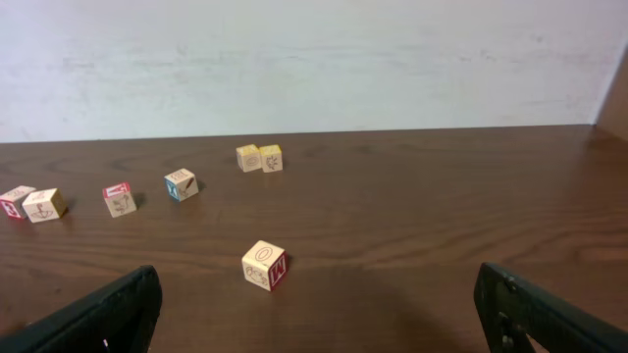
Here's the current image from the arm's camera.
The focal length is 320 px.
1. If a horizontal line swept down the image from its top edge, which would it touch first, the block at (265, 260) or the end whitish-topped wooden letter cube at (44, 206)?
The end whitish-topped wooden letter cube
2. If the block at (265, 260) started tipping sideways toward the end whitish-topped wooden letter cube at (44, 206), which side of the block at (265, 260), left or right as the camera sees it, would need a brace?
Left
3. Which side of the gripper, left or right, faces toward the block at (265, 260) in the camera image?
Left
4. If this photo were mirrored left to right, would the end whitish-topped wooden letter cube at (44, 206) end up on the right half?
Yes
